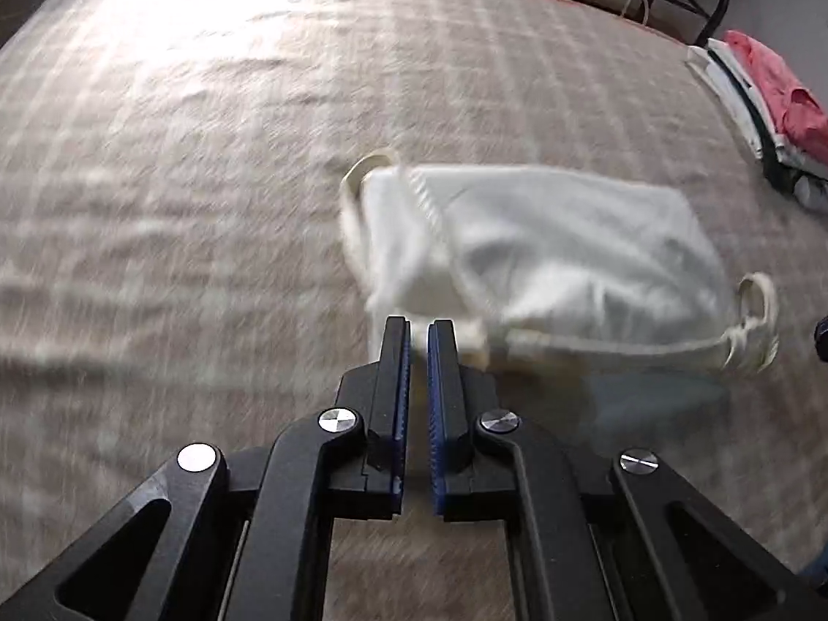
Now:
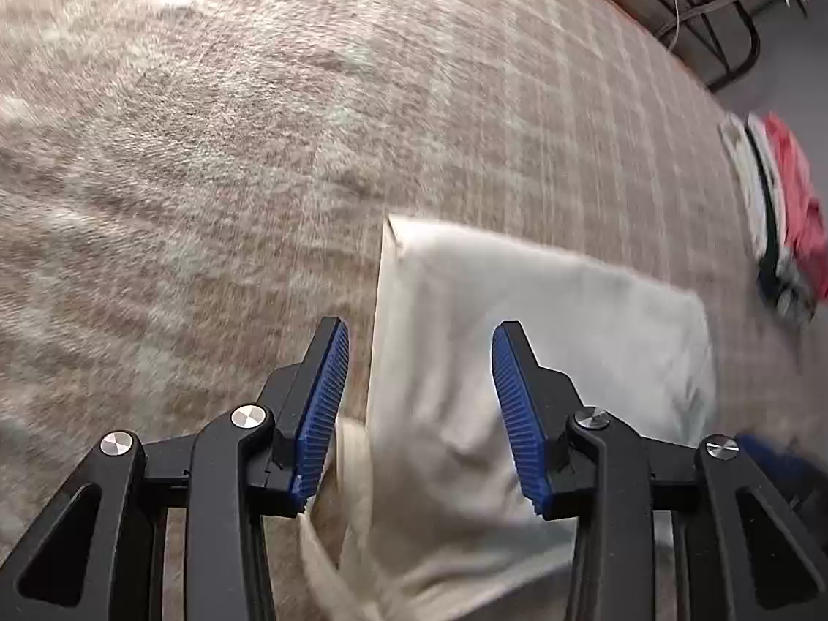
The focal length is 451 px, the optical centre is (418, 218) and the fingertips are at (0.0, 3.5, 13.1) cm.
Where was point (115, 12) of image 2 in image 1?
[154, 106]
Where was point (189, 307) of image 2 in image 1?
[236, 260]
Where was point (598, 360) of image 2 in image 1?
[562, 227]
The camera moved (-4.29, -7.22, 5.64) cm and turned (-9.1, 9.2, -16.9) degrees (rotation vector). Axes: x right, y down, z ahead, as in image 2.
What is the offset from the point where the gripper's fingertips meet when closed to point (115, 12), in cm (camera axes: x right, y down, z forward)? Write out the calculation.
Match in image 1: (154, 106)
Lens distortion: significant, but it mostly cancels in the depth
Corrected for the turn = (154, 106) rotated by (9.1, -9.2, 16.9) degrees = (88, -92)
Disparity in y = -92 - 12 = -104 px
Pixels from centre = -92 - 218 = -310 px
Depth = (focal length · move down - pixels from centre · move ahead) / disparity = (451 · (-7.22) - (-310) · 5.64) / (-104) = (-3256.22 - (-1748.4)) / (-104) = -1507.82 / (-104) = 14.5 cm
Right of the camera ≈ -12.9 cm
Down from the camera ≈ -8.8 cm
From the fingertips = (right, down, depth) - fingertips = (-12.9, -8.8, 14.5) - (0.0, 3.5, 13.1) = (-12.9, -12.3, 1.4) cm
Is that point where the fingertips would close? no
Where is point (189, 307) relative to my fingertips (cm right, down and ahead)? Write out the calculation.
Match in image 1: (236, 260)
Lens distortion: significant, but it mostly cancels in the depth
Corrected for the turn = (236, 260) rotated by (9.1, -9.2, 16.9) degrees = (150, 118)
Disparity in y = 118 - 307 = -189 px
Pixels from centre = 118 - 218 = -100 px
Depth = (focal length · move down - pixels from centre · move ahead) / disparity = (451 · (-7.22) - (-100) · 5.64) / (-189) = (-3256.22 - (-564)) / (-189) = -2692.22 / (-189) = 14.2 cm
Right of the camera ≈ -8.0 cm
Down from the camera ≈ 3.2 cm
From the fingertips = (right, down, depth) - fingertips = (-8.0, 3.2, 14.2) - (0.0, 3.5, 13.1) = (-8.0, -0.3, 1.1) cm
Is that point where the fingertips would close? no
